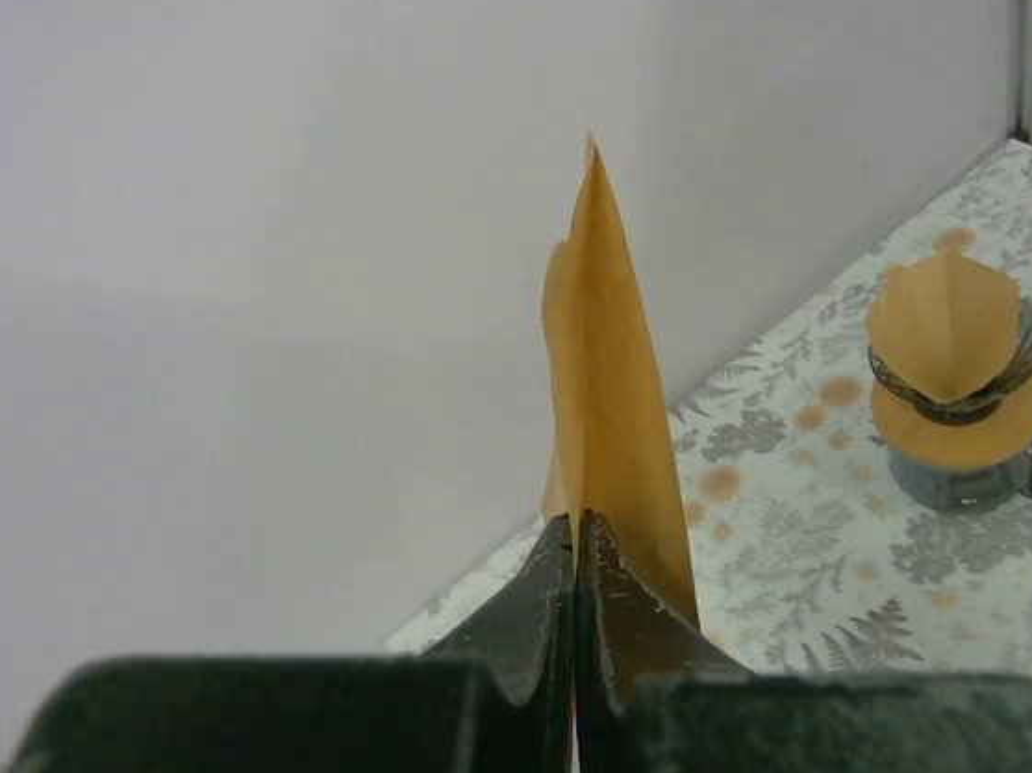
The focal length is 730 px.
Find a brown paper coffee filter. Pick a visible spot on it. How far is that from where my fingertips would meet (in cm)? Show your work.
Where the fingertips would meet: at (577, 533), depth ~ 14.9 cm
Brown paper coffee filter: at (940, 323), depth ~ 48.6 cm
Ahead = object depth - fingertip depth = 48.6 - 14.9 = 33.7 cm
Right of the fingertips ~ 24.0 cm
Down from the fingertips ~ -9.6 cm
Distance = sqrt(ahead**2 + right**2 + down**2) = sqrt(33.7**2 + 24.0**2 + (-9.6)**2) = 42.5 cm
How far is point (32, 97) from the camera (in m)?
0.403
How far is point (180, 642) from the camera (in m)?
0.640
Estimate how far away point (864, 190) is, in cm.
76.2
